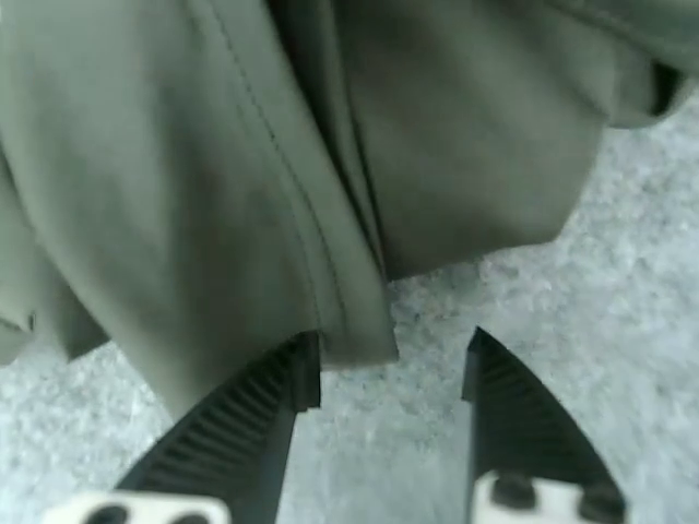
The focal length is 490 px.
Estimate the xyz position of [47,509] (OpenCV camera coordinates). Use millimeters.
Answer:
(-97, 80, 159)

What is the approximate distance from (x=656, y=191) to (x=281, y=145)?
0.103m

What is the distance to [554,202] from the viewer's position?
4.98 inches

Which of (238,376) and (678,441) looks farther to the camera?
(678,441)

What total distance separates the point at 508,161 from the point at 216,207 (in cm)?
7.3

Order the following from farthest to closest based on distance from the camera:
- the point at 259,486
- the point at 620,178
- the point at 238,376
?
the point at 620,178 → the point at 238,376 → the point at 259,486

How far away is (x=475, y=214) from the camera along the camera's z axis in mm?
126

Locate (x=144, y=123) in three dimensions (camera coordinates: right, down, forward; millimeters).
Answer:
(-47, -32, 115)

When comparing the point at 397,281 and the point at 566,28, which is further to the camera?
the point at 397,281

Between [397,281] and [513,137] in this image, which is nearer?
[513,137]

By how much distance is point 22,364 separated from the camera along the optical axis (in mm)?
151

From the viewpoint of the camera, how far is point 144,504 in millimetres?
75

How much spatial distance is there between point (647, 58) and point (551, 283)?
0.202 feet

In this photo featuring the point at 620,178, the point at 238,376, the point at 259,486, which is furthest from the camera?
the point at 620,178

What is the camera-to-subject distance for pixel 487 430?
0.092 m

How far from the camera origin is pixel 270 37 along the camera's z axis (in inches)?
4.39

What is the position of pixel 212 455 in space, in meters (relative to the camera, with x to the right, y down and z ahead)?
(-0.024, 0.035, 0.088)

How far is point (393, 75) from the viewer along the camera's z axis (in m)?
0.120

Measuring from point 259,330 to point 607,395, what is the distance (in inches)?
4.13

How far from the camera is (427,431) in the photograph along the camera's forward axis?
0.496 feet

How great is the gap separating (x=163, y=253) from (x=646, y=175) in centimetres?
13.0

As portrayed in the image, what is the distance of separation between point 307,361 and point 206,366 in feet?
0.091

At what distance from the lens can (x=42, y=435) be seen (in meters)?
0.155
